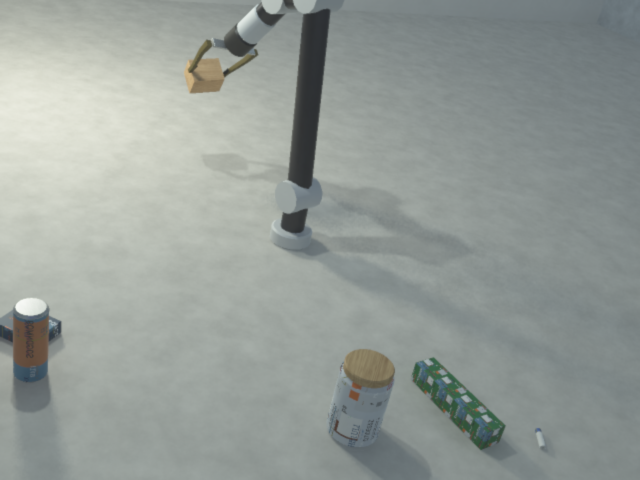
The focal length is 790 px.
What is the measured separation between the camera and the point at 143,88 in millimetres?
2458

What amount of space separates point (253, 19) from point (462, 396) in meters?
0.924

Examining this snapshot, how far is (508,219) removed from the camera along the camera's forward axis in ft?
7.010

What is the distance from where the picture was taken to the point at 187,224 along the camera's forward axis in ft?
5.894

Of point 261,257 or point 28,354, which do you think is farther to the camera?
point 261,257

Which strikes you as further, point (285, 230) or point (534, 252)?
point (534, 252)

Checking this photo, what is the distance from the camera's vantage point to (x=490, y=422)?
133.8 centimetres

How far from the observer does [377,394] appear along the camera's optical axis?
1.226 meters

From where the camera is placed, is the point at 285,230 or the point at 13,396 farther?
the point at 285,230

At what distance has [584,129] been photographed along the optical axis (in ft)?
9.599

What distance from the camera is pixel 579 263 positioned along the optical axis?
1.993 meters

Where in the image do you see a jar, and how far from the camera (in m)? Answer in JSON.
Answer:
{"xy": [360, 398], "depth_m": 1.229}

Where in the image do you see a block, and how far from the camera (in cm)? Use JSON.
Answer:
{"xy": [204, 76], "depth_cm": 188.9}

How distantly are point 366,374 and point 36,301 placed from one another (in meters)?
0.527

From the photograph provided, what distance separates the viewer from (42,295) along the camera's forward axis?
58.06 inches

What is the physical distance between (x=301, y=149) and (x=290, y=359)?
1.566 feet

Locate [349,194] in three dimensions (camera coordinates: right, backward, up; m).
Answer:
(0.078, -2.086, 0.120)

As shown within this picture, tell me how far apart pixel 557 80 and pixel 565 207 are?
1347mm

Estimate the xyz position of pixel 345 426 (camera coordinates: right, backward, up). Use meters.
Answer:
(0.041, -1.263, -0.297)
